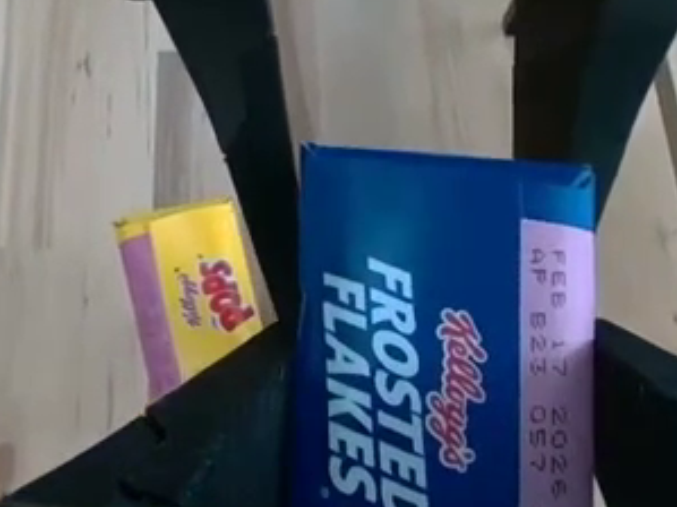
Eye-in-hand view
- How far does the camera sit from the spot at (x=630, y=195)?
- 15.1 in.
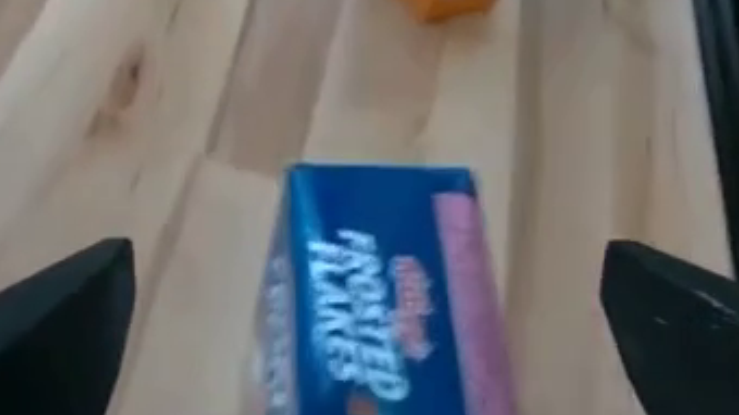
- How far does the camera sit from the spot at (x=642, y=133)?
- 13.2 in.
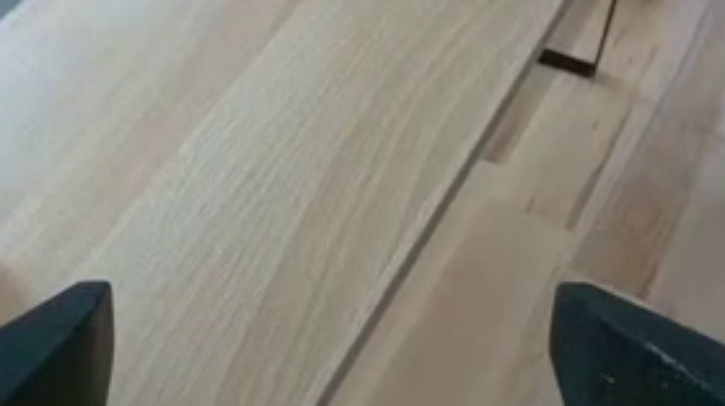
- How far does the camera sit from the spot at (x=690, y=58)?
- 20.2 in.
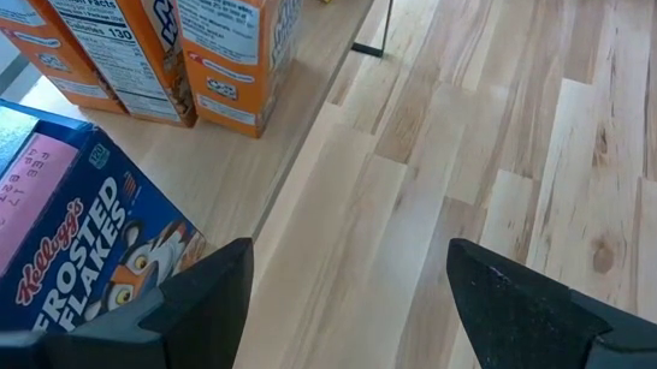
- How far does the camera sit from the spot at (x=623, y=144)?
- 16.5 in.
